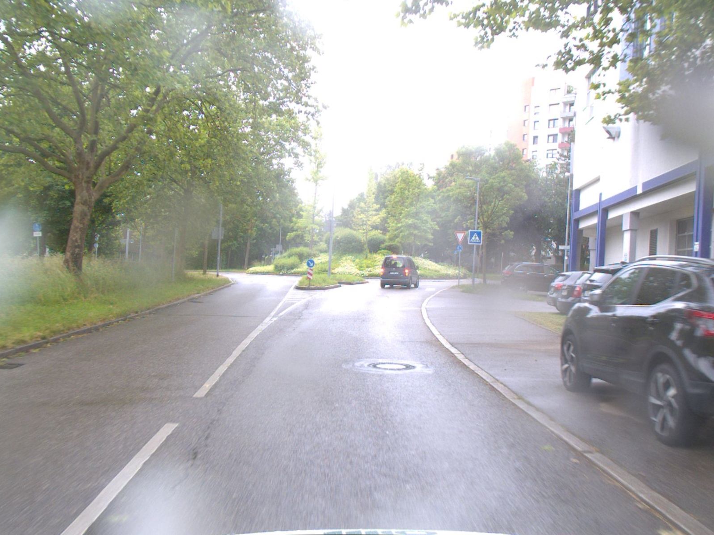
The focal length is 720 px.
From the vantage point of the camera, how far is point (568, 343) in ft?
30.5

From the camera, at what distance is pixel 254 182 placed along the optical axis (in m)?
34.5

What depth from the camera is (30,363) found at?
34.6ft

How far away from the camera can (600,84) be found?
42.3ft

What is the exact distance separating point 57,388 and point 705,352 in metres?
6.92

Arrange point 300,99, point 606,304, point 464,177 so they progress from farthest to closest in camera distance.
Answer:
1. point 464,177
2. point 300,99
3. point 606,304

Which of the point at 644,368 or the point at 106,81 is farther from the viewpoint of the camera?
the point at 106,81

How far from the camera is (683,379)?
591cm

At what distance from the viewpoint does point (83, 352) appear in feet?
38.6

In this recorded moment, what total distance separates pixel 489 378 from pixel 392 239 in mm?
60498

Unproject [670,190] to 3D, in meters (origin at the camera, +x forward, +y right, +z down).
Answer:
(29.35, 12.64, -2.99)

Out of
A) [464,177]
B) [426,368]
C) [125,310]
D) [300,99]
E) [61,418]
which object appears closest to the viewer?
[61,418]

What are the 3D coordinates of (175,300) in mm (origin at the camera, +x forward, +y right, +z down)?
(24212, -6126, 1051)

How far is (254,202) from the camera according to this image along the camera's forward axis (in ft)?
114

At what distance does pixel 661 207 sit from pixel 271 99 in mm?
19973

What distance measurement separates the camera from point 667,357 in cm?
584

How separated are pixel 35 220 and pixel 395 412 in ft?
108

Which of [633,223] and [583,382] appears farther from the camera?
[633,223]

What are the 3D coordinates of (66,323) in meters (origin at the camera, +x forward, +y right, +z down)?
(14.19, -5.77, 1.05)

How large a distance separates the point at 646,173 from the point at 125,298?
2231cm

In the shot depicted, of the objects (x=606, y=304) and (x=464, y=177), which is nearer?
(x=606, y=304)

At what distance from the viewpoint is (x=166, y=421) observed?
6921mm

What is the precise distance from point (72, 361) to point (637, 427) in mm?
7952
